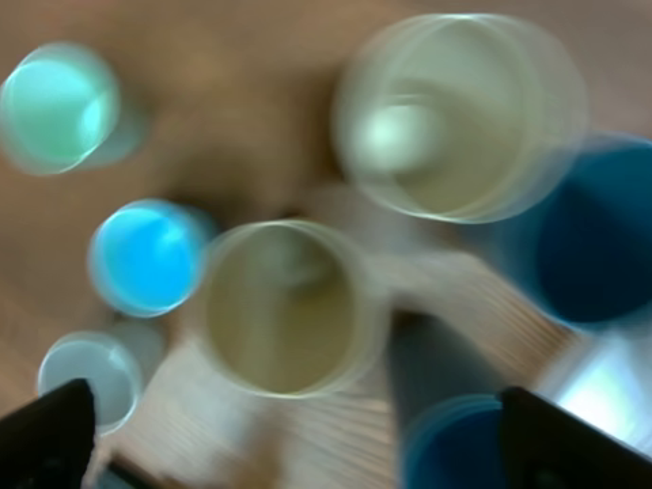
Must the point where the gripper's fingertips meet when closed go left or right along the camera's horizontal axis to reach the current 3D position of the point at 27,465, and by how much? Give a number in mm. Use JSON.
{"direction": "left", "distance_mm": 43}

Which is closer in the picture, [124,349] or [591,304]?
[591,304]

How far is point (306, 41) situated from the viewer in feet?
1.167

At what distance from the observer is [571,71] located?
35.5cm

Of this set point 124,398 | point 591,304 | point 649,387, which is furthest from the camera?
point 649,387

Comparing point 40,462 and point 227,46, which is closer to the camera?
point 40,462

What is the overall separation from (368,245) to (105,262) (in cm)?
20.7

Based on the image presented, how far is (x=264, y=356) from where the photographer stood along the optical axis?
247 mm

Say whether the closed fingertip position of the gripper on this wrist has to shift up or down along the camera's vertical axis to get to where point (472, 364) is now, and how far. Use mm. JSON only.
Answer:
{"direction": "down", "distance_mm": 44}

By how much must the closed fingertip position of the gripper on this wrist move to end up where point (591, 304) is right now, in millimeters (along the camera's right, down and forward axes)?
(140, -3, 134)

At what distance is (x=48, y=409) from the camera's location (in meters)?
0.075

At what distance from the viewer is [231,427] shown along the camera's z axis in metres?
0.407

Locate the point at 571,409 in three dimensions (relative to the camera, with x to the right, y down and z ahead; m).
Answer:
(0.213, 0.144, 0.392)

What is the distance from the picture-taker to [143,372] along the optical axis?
35.4 cm

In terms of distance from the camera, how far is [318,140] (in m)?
0.367

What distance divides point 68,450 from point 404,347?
29.8cm

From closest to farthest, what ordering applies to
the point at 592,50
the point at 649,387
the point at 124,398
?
the point at 124,398, the point at 592,50, the point at 649,387

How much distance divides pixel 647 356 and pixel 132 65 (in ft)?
1.616

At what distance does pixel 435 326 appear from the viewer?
377 millimetres

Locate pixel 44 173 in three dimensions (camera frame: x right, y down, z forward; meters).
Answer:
(-0.250, -0.063, 0.376)

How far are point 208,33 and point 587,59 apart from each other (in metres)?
0.301

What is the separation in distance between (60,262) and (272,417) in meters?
0.240

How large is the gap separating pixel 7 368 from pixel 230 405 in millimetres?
220

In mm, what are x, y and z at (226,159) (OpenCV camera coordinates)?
(-85, -72, 370)

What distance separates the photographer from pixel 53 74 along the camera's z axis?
303 millimetres

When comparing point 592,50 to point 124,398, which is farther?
point 592,50

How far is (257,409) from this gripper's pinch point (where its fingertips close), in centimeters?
33.5
